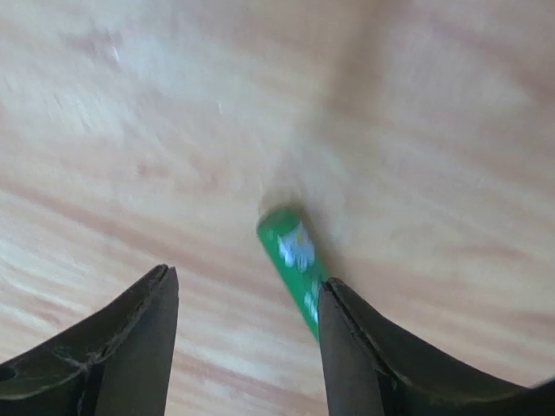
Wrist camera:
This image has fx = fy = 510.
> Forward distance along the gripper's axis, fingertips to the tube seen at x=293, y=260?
3.9 cm
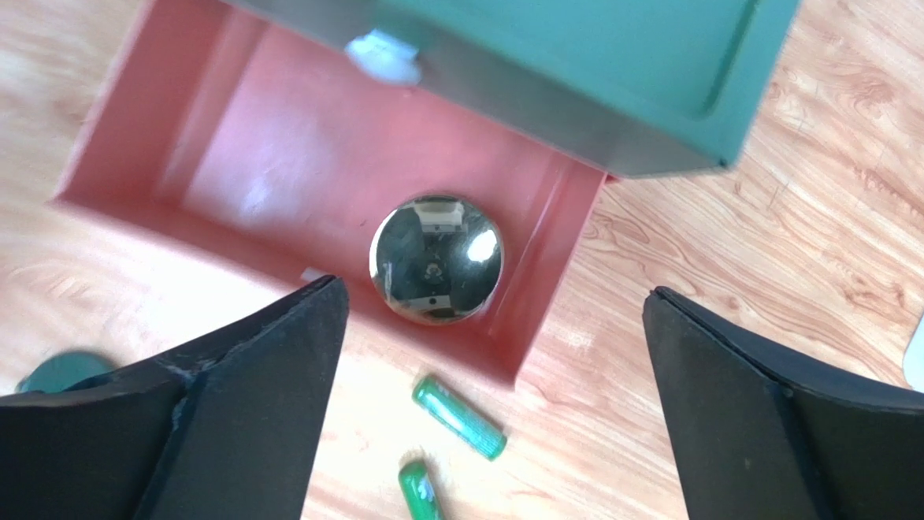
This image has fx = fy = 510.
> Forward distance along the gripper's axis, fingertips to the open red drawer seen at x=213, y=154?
10.0 cm
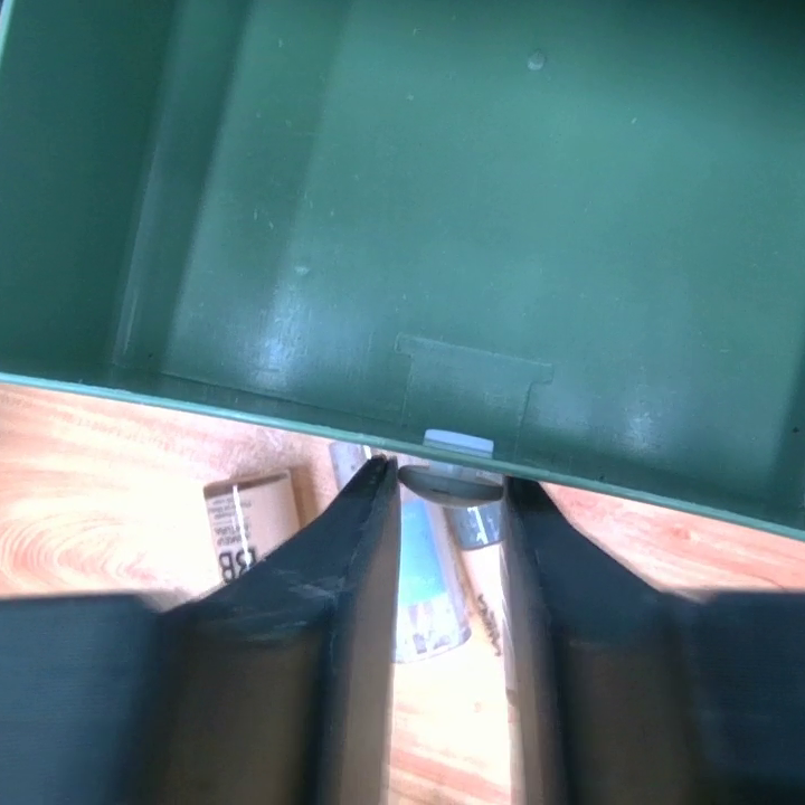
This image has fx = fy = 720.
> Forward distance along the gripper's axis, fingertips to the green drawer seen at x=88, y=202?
4.9 cm
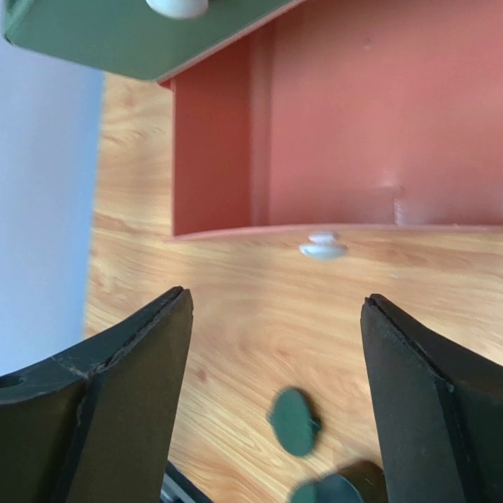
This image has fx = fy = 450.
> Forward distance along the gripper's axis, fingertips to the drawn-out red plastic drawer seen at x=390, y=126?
10.2 cm
